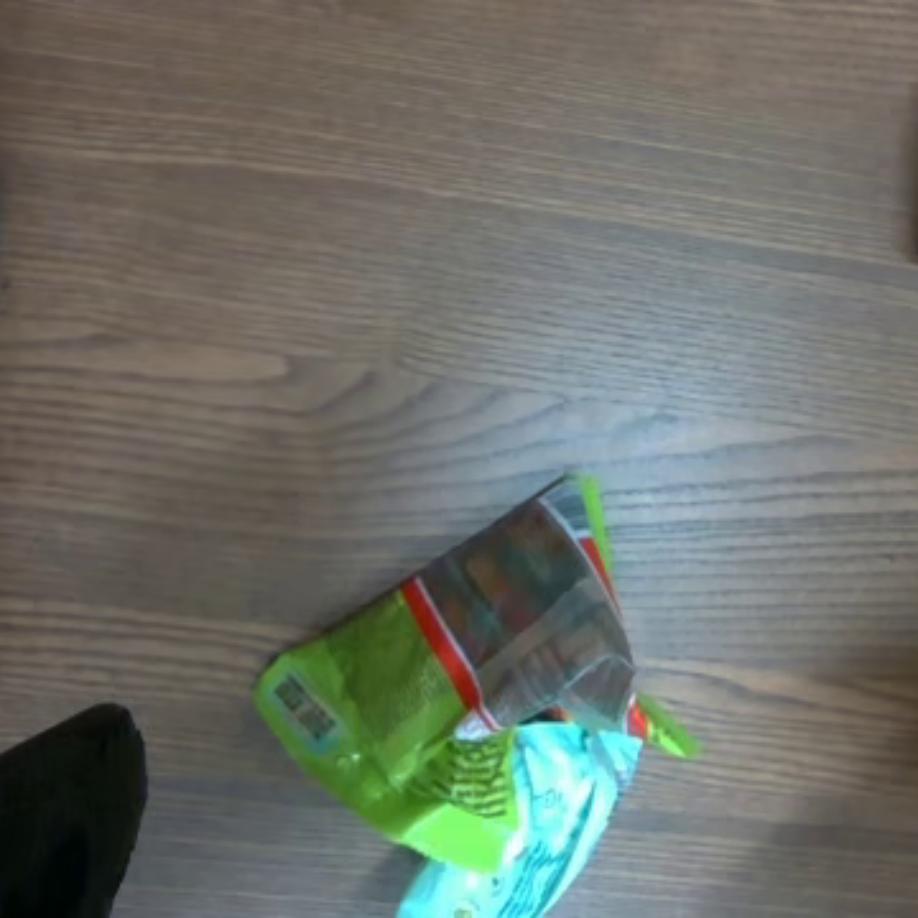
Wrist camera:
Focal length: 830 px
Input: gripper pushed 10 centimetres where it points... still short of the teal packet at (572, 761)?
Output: yep
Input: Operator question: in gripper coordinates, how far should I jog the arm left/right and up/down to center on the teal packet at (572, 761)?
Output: 0.2 centimetres to the right; 18.9 centimetres down
